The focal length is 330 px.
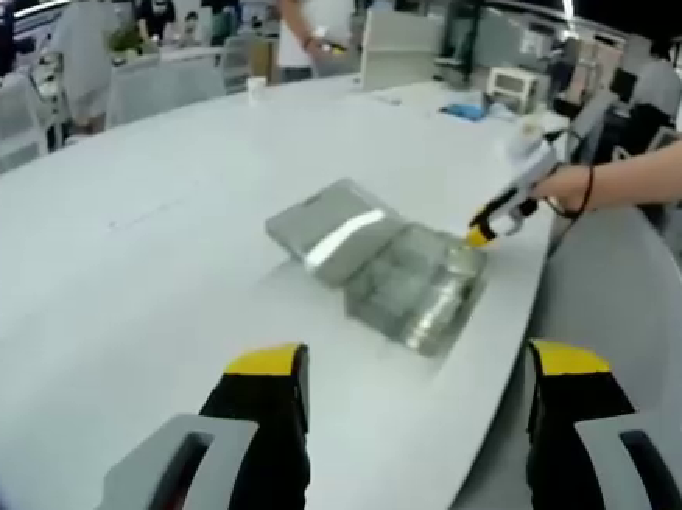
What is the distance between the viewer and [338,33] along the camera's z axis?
149.5cm

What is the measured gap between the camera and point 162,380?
0.955 feet

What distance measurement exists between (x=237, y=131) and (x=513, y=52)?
5.287 meters

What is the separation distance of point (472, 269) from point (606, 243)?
0.195m

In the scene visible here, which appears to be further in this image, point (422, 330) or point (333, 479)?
point (422, 330)

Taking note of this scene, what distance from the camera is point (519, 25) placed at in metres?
3.808

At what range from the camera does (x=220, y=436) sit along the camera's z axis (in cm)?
6.5

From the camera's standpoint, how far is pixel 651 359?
171mm

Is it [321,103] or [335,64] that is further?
[335,64]

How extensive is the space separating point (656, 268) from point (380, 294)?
0.313 m

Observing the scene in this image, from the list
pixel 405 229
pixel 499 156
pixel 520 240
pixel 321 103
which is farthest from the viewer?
pixel 321 103

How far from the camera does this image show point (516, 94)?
45.21 inches

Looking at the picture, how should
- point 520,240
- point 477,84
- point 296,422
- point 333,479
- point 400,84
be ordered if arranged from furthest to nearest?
1. point 477,84
2. point 400,84
3. point 520,240
4. point 333,479
5. point 296,422

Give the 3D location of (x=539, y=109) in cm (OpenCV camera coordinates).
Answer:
(101.7, -74.7, 137.2)

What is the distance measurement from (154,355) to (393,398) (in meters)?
0.255

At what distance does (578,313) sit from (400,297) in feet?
0.738

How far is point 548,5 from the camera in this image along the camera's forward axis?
356.6 centimetres

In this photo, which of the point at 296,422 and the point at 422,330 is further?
the point at 422,330

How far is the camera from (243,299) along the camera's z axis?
38.9cm

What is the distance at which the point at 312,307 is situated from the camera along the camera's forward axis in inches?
15.24

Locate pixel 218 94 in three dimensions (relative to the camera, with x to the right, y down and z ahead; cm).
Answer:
(-52.6, -61.6, 116.6)

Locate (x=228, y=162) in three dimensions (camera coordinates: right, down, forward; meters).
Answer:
(-0.253, -0.190, 0.675)

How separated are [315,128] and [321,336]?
67.6 cm
